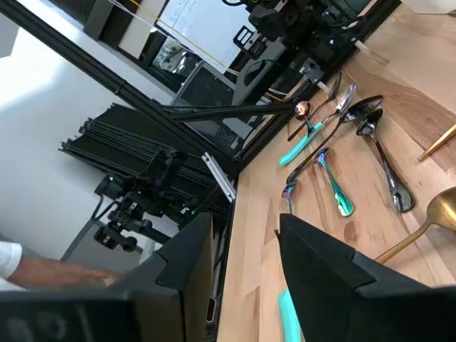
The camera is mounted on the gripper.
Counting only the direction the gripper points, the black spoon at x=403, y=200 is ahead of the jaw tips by 0.177 m.
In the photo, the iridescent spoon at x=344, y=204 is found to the right of the gripper.
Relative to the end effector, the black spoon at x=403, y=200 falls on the right.
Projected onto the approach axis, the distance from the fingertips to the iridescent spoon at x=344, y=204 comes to 0.240 m.
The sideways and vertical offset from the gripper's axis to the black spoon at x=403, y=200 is 0.169 m right and 0.079 m down.
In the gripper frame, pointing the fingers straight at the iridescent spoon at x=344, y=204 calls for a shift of 0.139 m right and 0.115 m down.
